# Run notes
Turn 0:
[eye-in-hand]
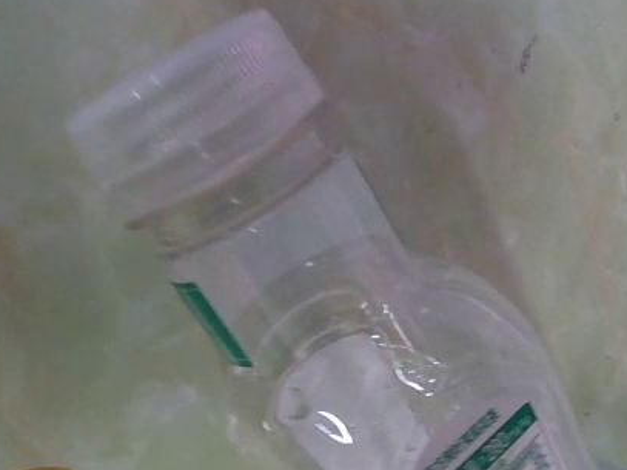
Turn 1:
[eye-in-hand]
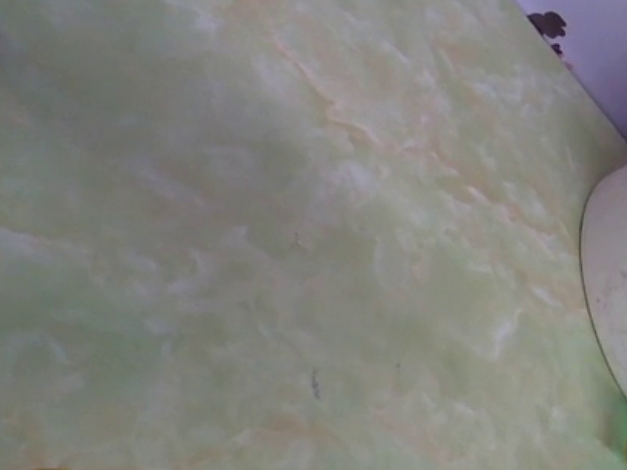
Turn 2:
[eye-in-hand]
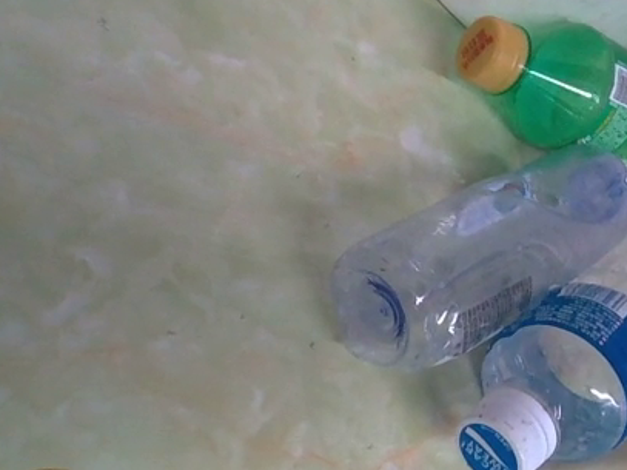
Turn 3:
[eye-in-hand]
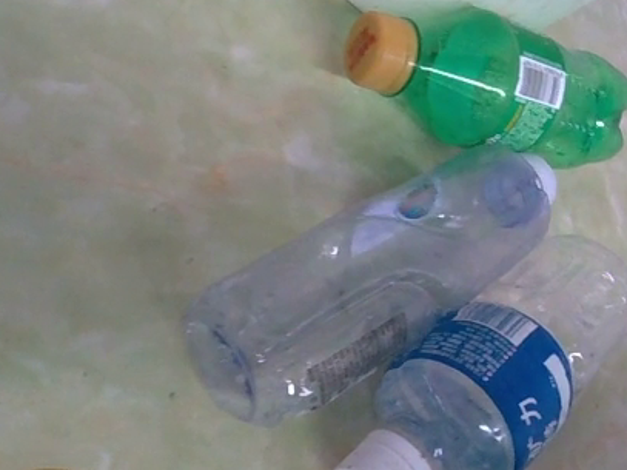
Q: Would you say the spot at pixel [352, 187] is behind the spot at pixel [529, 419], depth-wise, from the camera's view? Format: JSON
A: {"value": true}
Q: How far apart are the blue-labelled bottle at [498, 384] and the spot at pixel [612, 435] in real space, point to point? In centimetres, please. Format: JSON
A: {"value_cm": 16.8}
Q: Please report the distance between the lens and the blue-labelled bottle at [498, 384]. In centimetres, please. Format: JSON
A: {"value_cm": 19.9}
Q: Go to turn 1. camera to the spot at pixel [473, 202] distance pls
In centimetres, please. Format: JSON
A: {"value_cm": 33.7}
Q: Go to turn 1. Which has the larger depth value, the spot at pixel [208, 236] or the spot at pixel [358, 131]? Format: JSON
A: {"value": "spot at pixel [358, 131]"}
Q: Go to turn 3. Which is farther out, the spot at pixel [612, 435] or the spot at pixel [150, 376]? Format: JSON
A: {"value": "spot at pixel [612, 435]"}
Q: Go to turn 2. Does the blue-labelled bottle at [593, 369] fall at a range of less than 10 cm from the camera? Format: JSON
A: {"value": false}
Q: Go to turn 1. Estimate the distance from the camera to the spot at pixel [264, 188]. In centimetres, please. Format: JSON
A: {"value_cm": 26.1}
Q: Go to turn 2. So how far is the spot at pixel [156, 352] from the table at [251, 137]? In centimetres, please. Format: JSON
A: {"value_cm": 8.7}
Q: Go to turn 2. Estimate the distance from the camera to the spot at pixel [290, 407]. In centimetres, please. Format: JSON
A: {"value_cm": 20.6}
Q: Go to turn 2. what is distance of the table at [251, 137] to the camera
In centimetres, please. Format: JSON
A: {"value_cm": 23.1}
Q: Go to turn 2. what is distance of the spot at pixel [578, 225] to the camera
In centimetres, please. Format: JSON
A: {"value_cm": 24.1}
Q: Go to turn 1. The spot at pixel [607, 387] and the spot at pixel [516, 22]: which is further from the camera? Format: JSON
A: {"value": "spot at pixel [516, 22]"}
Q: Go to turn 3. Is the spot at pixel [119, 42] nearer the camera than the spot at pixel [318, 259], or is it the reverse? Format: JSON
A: {"value": "spot at pixel [318, 259]"}
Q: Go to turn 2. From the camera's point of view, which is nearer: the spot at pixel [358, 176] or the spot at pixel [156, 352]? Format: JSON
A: {"value": "spot at pixel [156, 352]"}
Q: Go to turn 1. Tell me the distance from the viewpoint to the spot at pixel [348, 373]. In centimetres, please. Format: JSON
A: {"value_cm": 25.1}
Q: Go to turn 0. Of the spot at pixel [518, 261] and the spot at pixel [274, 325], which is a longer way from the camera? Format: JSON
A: {"value": "spot at pixel [518, 261]"}
